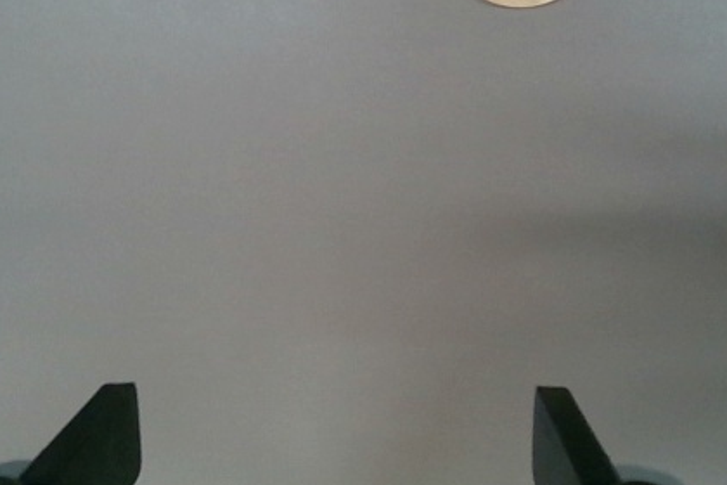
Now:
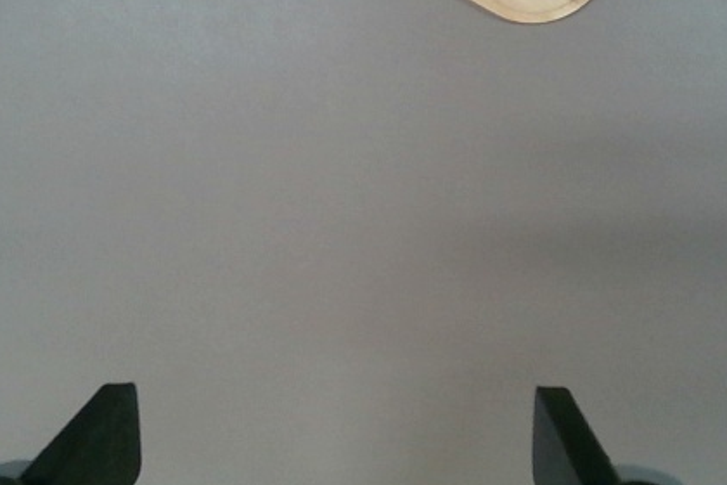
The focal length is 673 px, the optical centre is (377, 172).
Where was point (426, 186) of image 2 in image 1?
[409, 172]
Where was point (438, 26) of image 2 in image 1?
[423, 9]
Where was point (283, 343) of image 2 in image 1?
[263, 328]
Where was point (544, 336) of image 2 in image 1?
[526, 325]
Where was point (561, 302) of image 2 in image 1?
[544, 291]
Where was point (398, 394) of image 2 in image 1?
[379, 380]
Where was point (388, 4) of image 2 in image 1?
out of view
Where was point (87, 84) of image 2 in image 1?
[64, 63]
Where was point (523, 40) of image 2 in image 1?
[510, 25]
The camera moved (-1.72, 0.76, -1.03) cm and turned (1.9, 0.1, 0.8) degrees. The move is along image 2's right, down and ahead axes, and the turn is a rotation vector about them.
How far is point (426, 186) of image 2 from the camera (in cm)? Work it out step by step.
In image 1: (409, 172)
Lens distortion: small
Corrected for the turn = (409, 172) rotated by (-1.9, -0.1, -0.8) degrees = (408, 194)
Parallax in x = 408 - 426 = -18 px
Pixels from centre = 408 - 377 = 31 px
Depth = (focal length * move right - pixels from centre * move ahead) / parallax = (673 * (-1.72) - 31 * (-1.03)) / (-18) = (-1157.56 - (-31.93)) / (-18) = -1125.63 / (-18) = 62.5 cm
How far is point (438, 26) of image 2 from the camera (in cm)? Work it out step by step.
In image 1: (423, 9)
Lens distortion: small
Corrected for the turn = (423, 9) rotated by (-1.9, -0.1, -0.8) degrees = (419, 32)
Parallax in x = 419 - 438 = -19 px
Pixels from centre = 419 - 377 = 42 px
Depth = (focal length * move right - pixels from centre * move ahead) / parallax = (673 * (-1.72) - 42 * (-1.03)) / (-19) = (-1157.56 - (-43.26)) / (-19) = -1114.3 / (-19) = 58.6 cm
